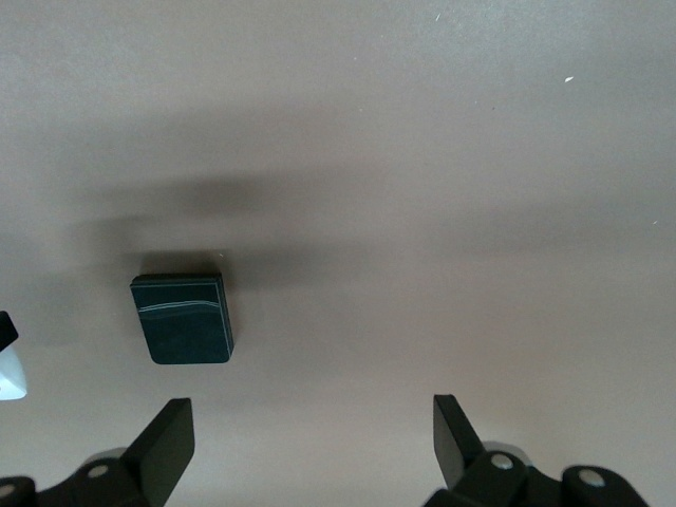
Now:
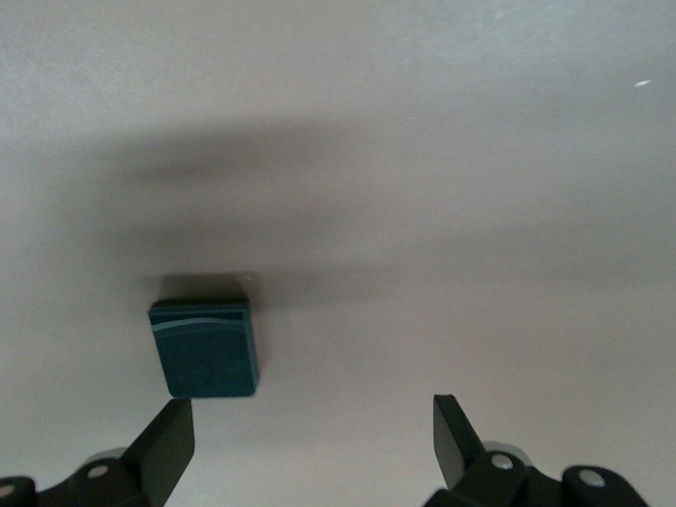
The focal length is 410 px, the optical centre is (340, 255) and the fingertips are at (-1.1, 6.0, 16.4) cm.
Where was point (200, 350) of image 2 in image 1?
[178, 319]
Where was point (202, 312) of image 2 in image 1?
[180, 285]
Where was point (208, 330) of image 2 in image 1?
[187, 302]
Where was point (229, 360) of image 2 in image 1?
[206, 329]
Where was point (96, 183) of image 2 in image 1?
[81, 168]
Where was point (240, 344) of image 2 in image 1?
[216, 314]
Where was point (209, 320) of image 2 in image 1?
[187, 292]
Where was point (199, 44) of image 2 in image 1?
[170, 42]
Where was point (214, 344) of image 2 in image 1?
[192, 315]
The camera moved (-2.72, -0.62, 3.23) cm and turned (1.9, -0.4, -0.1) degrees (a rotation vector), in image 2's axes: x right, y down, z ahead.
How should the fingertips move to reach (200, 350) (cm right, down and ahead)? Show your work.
Match in image 1: (178, 319)
Lens distortion: small
With the camera's turn undone = (178, 319) rotated by (-1.9, 0.4, 0.1) degrees = (180, 333)
Disparity in x = 180 - 200 = -20 px
Pixels from centre = 180 - 340 = -160 px
Depth = (focal length * move right - pixels from centre * move ahead) / disparity = (410 * (-2.72) - (-160) * 3.23) / (-20) = (-1115.2 - (-516.8)) / (-20) = -598.4 / (-20) = 29.9 cm
Right of the camera = (x - centre x) * depth / focal length = (200 - 340) * 29.9 / 410 = -10.2 cm
Down from the camera = (y - centre y) * depth / focal length = (350 - 255) * 29.9 / 410 = 6.9 cm
Offset = (right, down, depth) - fingertips = (-10.2, 6.9, 29.9) - (-1.1, 6.0, 16.4) = (-9.1, 0.9, 13.5) cm
Between the fingers? no
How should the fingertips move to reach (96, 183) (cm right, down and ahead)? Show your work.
Match in image 1: (81, 168)
Lens distortion: small
With the camera's turn undone = (81, 168) rotated by (-1.9, 0.4, 0.1) degrees = (87, 182)
Disparity in x = 87 - 96 = -9 px, too small to triangulate
Estimated depth: about 27.5 cm
Right of the camera: about -16.5 cm
Down from the camera: about -4.9 cm
Offset = (right, down, depth) - fingertips = (-16.5, -4.9, 27.5) - (-1.1, 6.0, 16.4) = (-15.4, -10.9, 11.1) cm
Between the fingers? no
